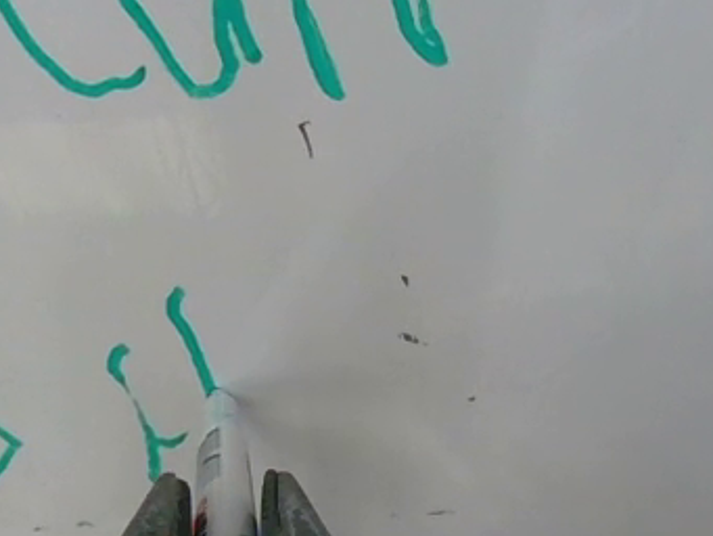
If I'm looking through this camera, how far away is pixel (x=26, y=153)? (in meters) Approx. 0.193 metres.
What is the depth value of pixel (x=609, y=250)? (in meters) Approx. 0.190 metres.
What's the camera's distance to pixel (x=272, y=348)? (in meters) Approx. 0.205 metres.
